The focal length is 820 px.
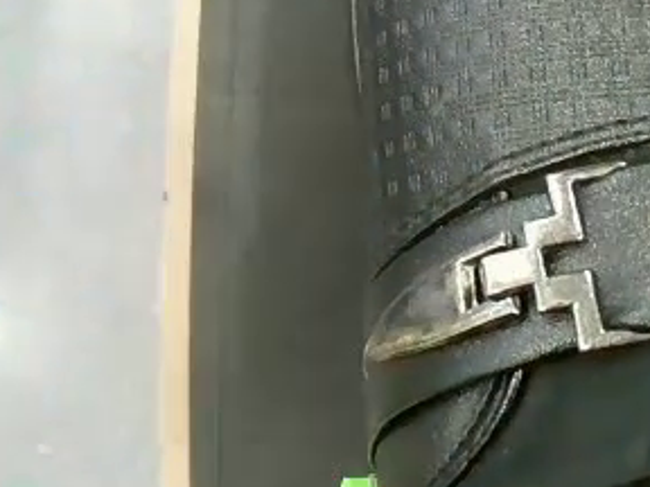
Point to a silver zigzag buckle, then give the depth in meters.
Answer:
[524, 289], 0.092 meters

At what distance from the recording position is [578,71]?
0.10 metres

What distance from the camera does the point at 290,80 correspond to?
0.736ft

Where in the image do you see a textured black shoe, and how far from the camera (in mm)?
(619, 75), 93 mm

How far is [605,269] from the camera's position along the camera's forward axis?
8.9cm

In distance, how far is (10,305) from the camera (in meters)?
1.18

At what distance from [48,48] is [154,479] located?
2.239ft

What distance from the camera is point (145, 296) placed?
1.18 m

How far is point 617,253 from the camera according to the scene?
0.09 meters

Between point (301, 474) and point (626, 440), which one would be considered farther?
point (301, 474)

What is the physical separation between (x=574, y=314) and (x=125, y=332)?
1140 mm

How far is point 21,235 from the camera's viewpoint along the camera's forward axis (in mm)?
1188

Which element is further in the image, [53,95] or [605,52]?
[53,95]

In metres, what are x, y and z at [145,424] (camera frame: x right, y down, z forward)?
(-0.267, 0.265, 1.165)

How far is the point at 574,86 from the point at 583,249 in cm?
2.0

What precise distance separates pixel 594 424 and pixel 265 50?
0.16 m

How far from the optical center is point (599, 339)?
0.09 metres

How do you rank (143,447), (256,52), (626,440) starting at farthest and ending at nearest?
(143,447), (256,52), (626,440)

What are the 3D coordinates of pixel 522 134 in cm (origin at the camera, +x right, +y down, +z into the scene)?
(2.4, -1.4, 9.7)
